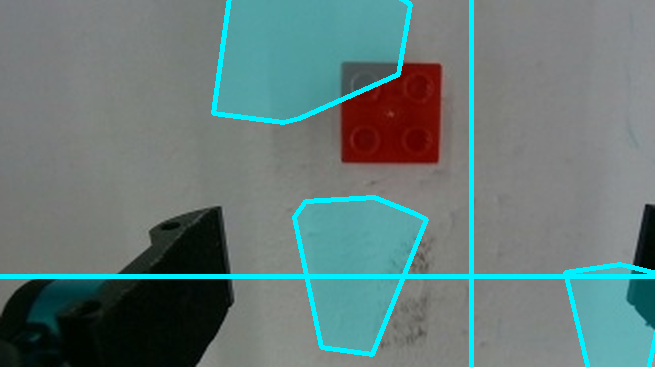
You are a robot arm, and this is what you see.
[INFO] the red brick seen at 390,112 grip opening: 3 cm
